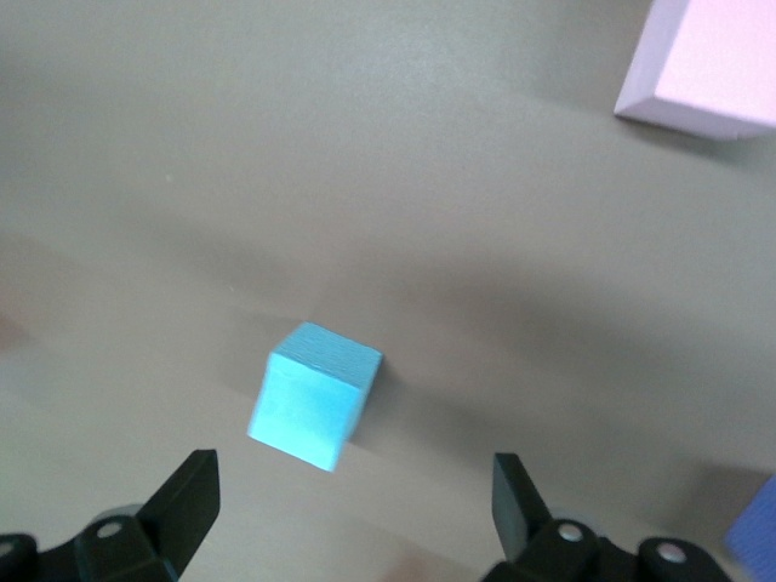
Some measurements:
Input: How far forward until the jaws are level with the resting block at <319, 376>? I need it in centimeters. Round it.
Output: 12 centimeters
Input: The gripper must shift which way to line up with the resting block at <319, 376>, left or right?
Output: left
